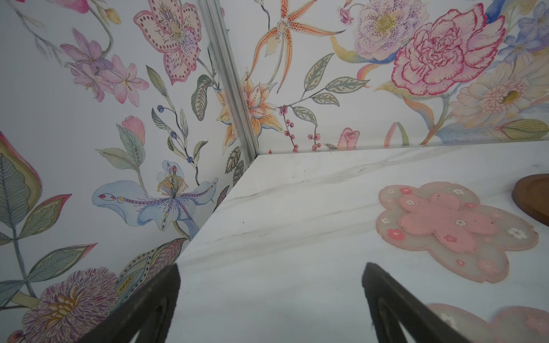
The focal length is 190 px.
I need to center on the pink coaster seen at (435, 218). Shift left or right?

Right

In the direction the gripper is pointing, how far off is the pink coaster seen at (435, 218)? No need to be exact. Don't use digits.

Five inches

